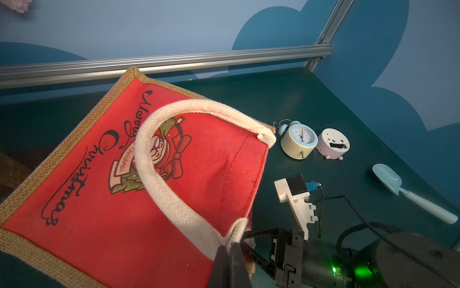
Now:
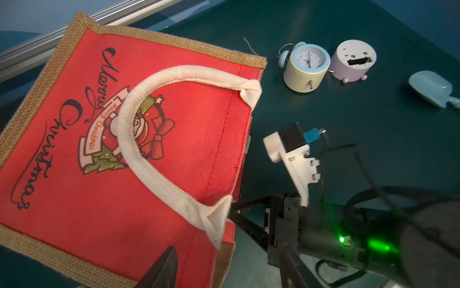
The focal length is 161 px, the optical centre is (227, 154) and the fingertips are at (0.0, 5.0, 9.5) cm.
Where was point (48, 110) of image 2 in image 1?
[91, 138]
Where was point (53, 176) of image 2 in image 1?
[84, 195]
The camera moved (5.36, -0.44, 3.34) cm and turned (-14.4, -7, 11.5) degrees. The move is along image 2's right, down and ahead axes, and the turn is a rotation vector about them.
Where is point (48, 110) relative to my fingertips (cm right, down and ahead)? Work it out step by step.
Match in image 1: (91, 138)
Lens distortion: small
Corrected for the turn = (91, 138) rotated by (14.4, 7, -11.5) degrees = (113, 124)
Disparity in x = 113 - 48 = 65 px
Pixels from centre = 113 - 227 = -114 px
Depth = (focal length × move right - pixels from centre × move ahead) / disparity = (161 × 5.36 - (-114) × 3.34) / 65 = (862.96 - (-380.76)) / 65 = 1243.72 / 65 = 19.1 cm
Right of the camera ≈ -21.2 cm
Down from the camera ≈ -4.9 cm
Offset = (right, down, depth) - fingertips = (-21.2, -4.9, 19.1) - (0.0, 5.0, 9.5) = (-21.2, -9.9, 9.6) cm
Between the fingers? no
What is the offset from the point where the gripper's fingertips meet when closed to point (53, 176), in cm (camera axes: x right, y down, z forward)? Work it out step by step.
Match in image 1: (84, 195)
Lens distortion: small
Corrected for the turn = (84, 195) rotated by (14.4, 7, -11.5) degrees = (127, 174)
Disparity in x = 127 - 53 = 74 px
Pixels from centre = 127 - 227 = -100 px
Depth = (focal length × move right - pixels from centre × move ahead) / disparity = (161 × 5.36 - (-100) × 3.34) / 74 = (862.96 - (-334)) / 74 = 1196.96 / 74 = 16.2 cm
Right of the camera ≈ -17.6 cm
Down from the camera ≈ 2.0 cm
Offset = (right, down, depth) - fingertips = (-17.6, 2.0, 16.2) - (0.0, 5.0, 9.5) = (-17.6, -3.0, 6.7) cm
Between the fingers? no
